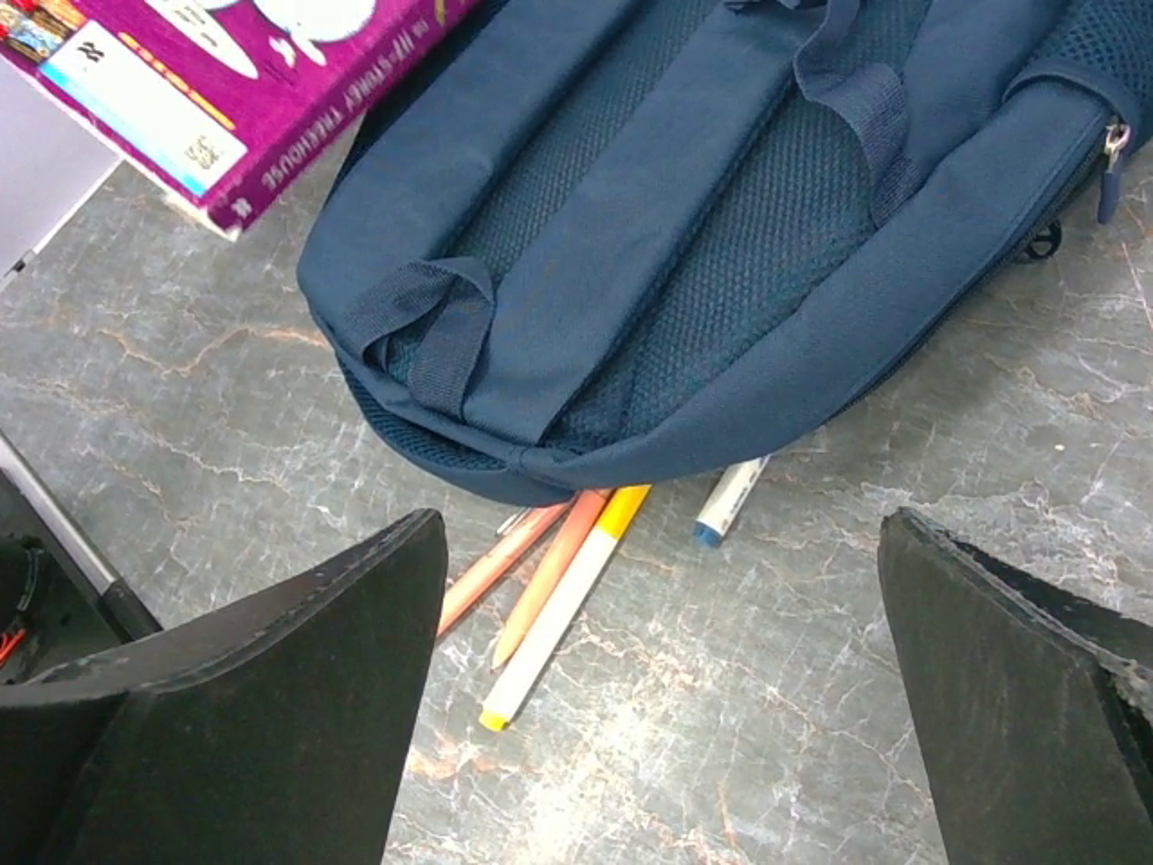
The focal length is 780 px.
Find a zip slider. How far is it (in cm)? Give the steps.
Pixel: (1116, 139)
Edge pixels: (1103, 223), (1120, 121)
Size in the image = sqrt((1120 - 1103)^2 + (223 - 121)^2) = 103 px
Physical size: about 3.9 cm
Depth = focal length * physical size / size in the image = 780 * 3.9 / 103 = 29.5 cm
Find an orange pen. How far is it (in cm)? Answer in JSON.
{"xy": [523, 536], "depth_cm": 34.7}
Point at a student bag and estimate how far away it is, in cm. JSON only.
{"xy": [676, 202], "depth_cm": 29.2}
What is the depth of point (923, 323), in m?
0.263
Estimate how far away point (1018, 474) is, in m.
0.304
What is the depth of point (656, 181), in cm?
29.8
